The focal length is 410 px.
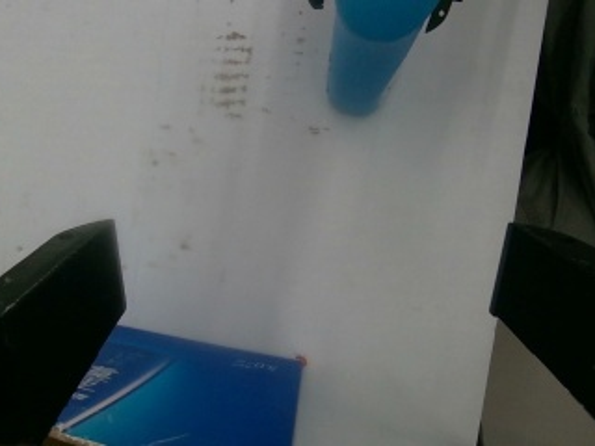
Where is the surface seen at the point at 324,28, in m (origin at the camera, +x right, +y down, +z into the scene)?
(0.021, -0.158, 0.330)

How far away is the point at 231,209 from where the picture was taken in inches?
13.18

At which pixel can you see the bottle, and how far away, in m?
[370,56], 0.216 m

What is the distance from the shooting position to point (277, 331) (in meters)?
0.334

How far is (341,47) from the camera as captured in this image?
226 millimetres

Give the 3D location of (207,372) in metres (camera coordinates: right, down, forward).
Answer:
(-0.065, 0.107, 0.284)

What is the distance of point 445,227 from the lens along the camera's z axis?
1.074 ft

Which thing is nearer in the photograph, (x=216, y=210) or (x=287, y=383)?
(x=287, y=383)

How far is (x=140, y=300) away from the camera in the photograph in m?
0.340

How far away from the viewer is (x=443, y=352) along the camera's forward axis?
32.9 cm

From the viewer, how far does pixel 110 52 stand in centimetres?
33.9

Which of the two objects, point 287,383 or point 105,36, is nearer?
point 287,383

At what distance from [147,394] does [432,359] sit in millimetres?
217

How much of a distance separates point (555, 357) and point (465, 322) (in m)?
0.264

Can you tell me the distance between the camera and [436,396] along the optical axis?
329mm

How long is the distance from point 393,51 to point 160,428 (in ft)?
0.763

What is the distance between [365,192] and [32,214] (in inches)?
11.55
